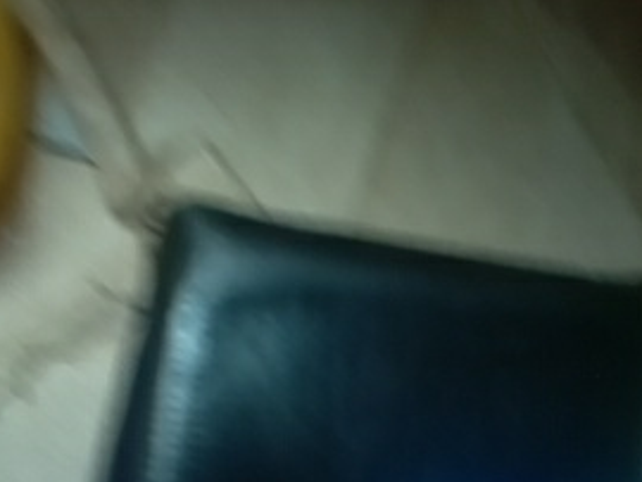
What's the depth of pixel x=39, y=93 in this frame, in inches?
3.6 inches
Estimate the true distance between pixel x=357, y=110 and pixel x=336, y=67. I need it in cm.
0.6 centimetres
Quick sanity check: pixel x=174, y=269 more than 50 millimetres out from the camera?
yes
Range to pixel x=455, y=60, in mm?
101 millimetres
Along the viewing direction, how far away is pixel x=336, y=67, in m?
0.099 metres
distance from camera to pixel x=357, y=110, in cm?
9.8 centimetres
